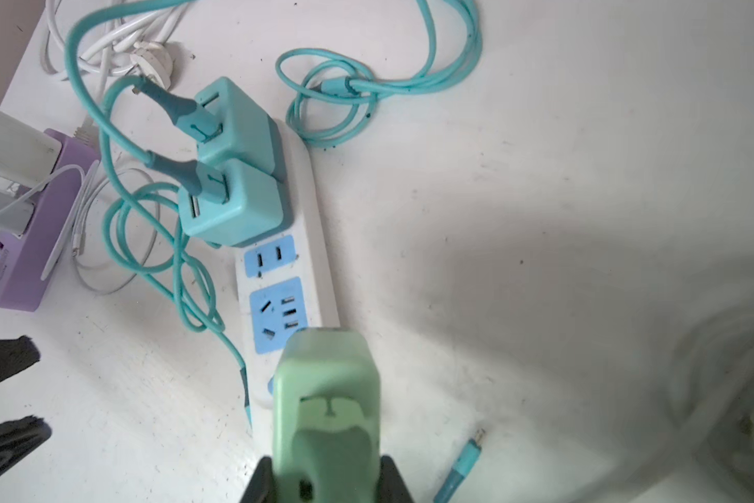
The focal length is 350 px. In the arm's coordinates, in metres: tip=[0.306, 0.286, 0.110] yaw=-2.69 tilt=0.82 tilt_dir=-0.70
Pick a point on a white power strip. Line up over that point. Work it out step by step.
White power strip: at (281, 280)
Where the gripper would land: (321, 472)
Offset right in the image ≈ -0.055 m
Offset up in the image ≈ 0.071 m
Image right, in the arm's axes = (cos(yaw), sin(yaw)) = (cos(-2.69), sin(-2.69)) = (-0.900, -0.436)
Image up, in the arm's axes = (-sin(yaw), cos(yaw)) = (0.436, -0.900)
Move = offset right * image right + offset up * image up = -0.055 * (-0.900, -0.436) + 0.071 * (0.436, -0.900) = (0.080, -0.040) m
Target = tip + move = (0.306, 0.286) + (0.080, -0.040) = (0.386, 0.246) m
Length of the move = sqrt(0.080^2 + (-0.040)^2) = 0.089 m
Lined up already (within 0.02 m)? 0.089 >= 0.02, so no
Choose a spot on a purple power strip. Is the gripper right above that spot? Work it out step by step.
Purple power strip: at (12, 286)
Where the gripper would land: (321, 472)
Offset right in the image ≈ -0.333 m
Offset up in the image ≈ 0.095 m
Image right, in the arm's axes = (cos(yaw), sin(yaw)) = (cos(-2.69), sin(-2.69)) = (-0.900, -0.436)
Image up, in the arm's axes = (-sin(yaw), cos(yaw)) = (0.436, -0.900)
Move = offset right * image right + offset up * image up = -0.333 * (-0.900, -0.436) + 0.095 * (0.436, -0.900) = (0.341, 0.060) m
Target = tip + move = (0.306, 0.286) + (0.341, 0.060) = (0.647, 0.346) m
Length of the move = sqrt(0.341^2 + 0.060^2) = 0.346 m
Lined up (within 0.02 m)? 0.346 >= 0.02, so no
